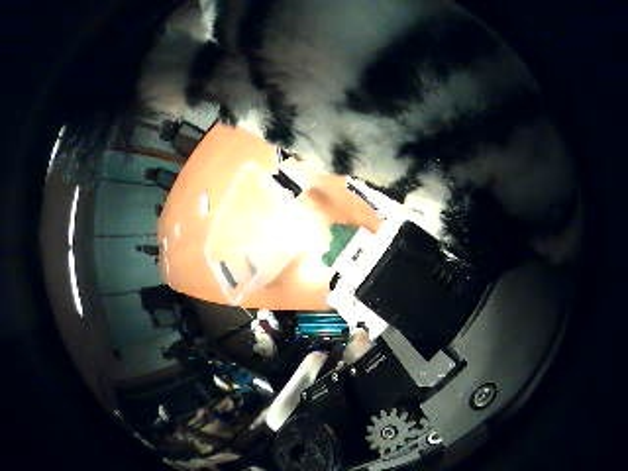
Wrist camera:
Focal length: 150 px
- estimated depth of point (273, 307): 597 millimeters
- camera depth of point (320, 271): 499 millimeters
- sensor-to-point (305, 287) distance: 526 millimeters
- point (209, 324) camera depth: 2478 millimeters
